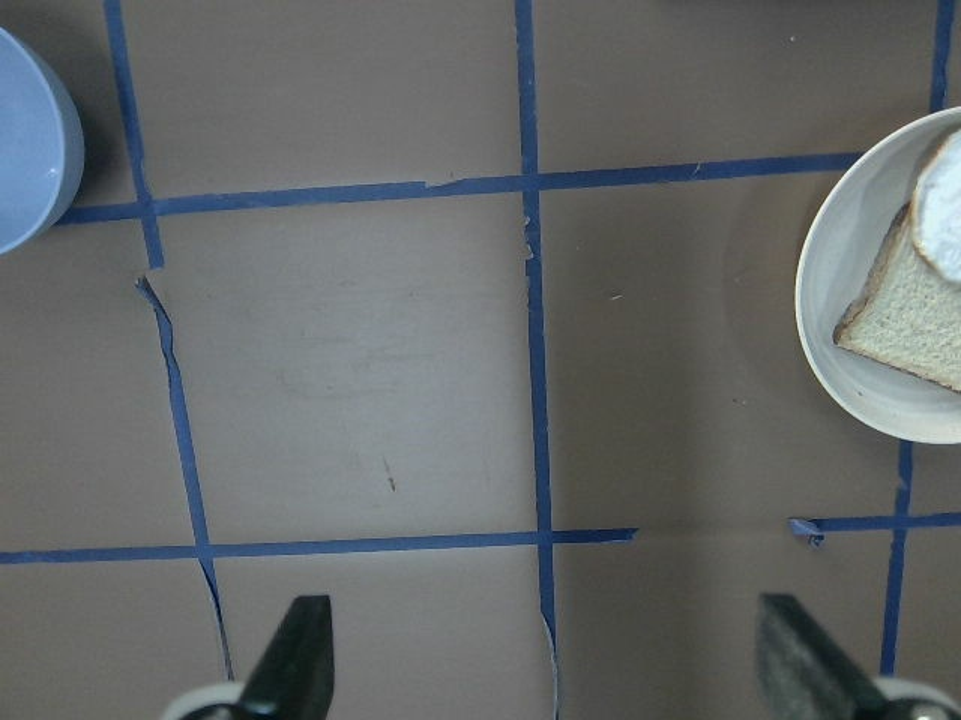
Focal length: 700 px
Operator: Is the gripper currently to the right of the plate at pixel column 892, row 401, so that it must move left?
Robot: no
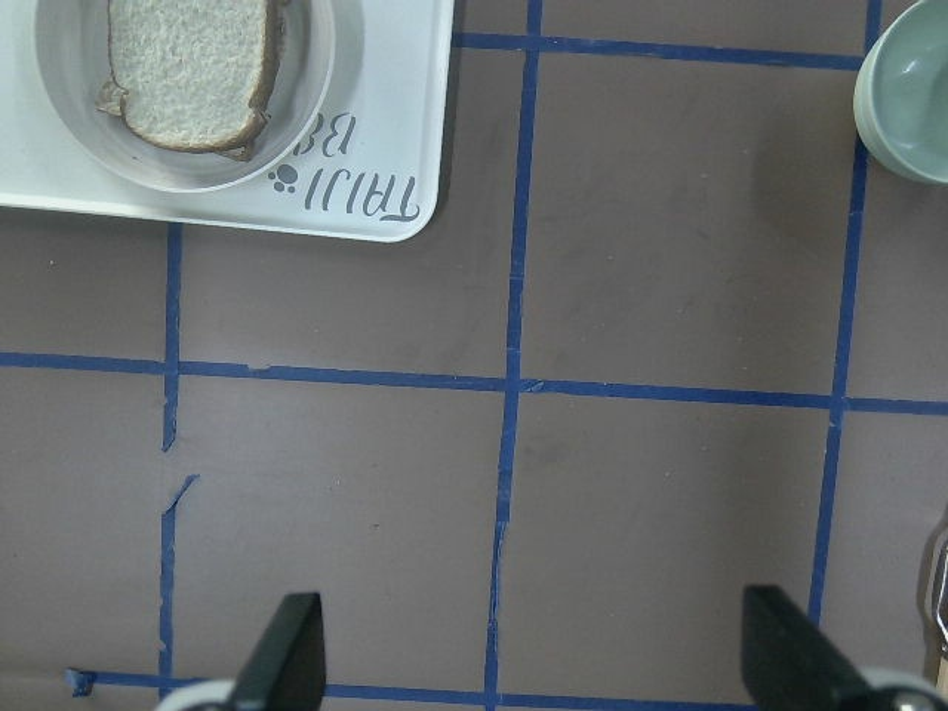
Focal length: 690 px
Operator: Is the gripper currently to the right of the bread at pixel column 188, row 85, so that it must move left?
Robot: yes
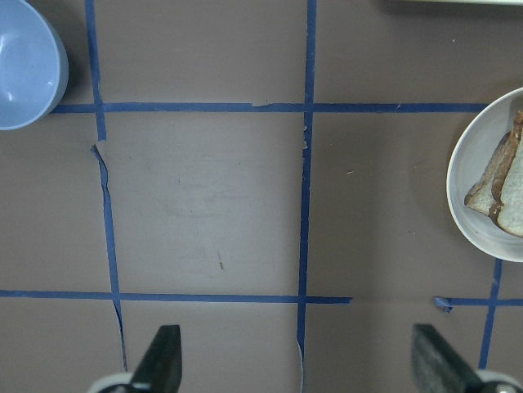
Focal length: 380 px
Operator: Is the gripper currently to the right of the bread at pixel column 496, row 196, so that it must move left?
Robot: no
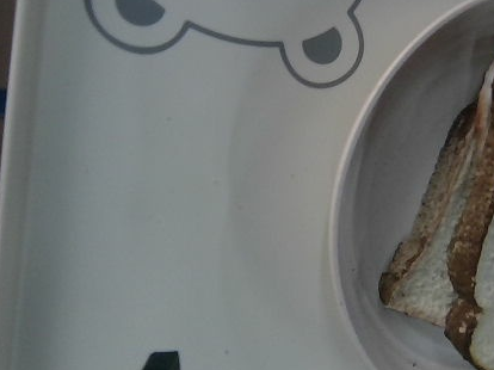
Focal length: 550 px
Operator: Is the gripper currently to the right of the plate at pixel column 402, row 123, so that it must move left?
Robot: no
